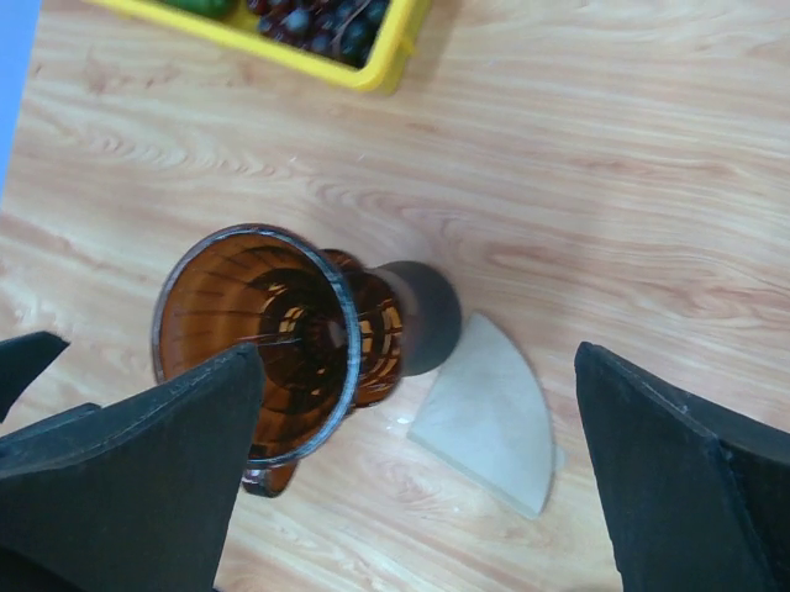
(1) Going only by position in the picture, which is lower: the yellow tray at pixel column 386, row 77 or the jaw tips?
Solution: the jaw tips
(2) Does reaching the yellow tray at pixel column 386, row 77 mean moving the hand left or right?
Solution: left
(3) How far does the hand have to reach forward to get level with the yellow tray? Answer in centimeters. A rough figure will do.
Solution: 31
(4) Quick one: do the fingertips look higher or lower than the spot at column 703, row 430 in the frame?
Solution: higher
